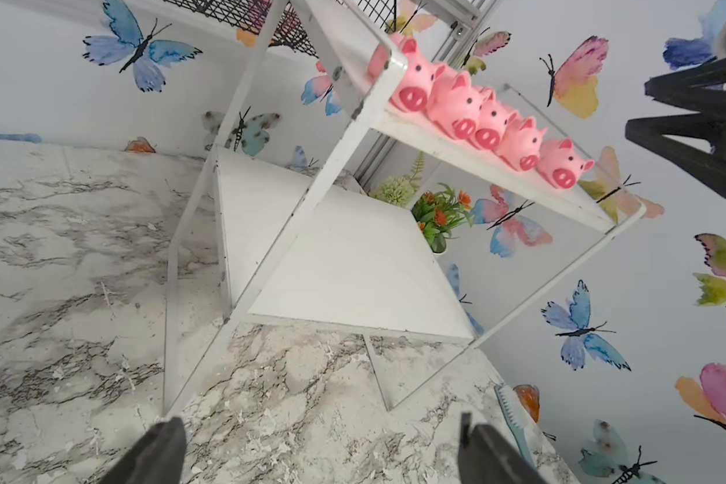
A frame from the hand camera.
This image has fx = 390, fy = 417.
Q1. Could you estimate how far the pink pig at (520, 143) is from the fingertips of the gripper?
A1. About 22.2 centimeters.

